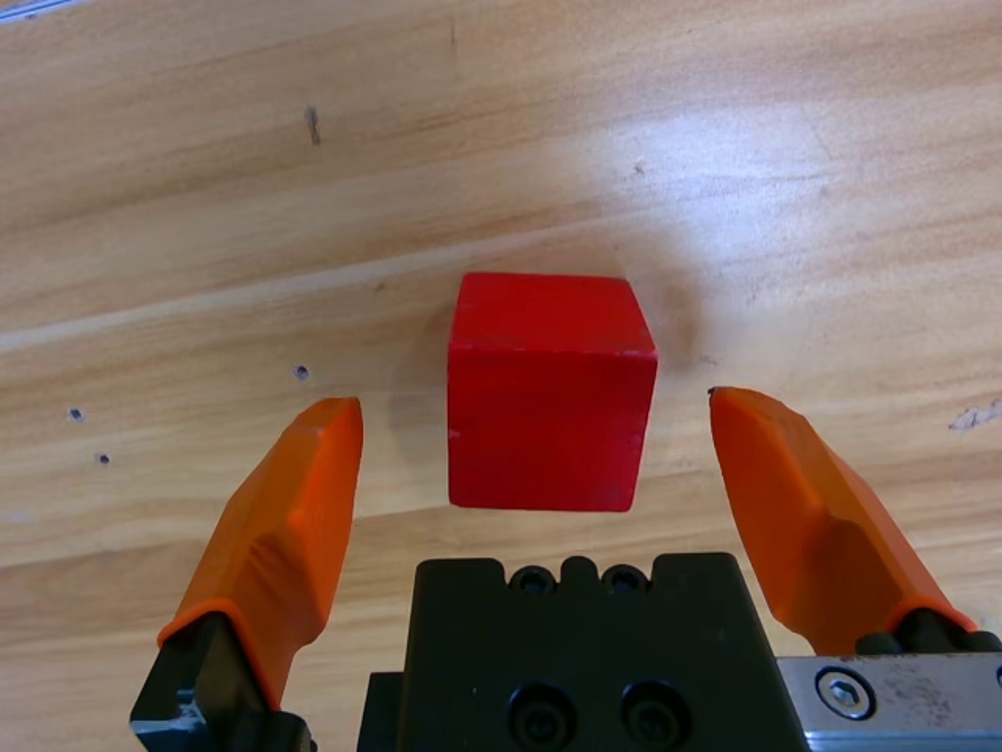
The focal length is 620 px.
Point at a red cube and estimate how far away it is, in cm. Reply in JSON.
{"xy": [550, 392], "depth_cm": 11.8}
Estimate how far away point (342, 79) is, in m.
0.130
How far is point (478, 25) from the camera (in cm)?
12.4
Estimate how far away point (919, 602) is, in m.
0.079
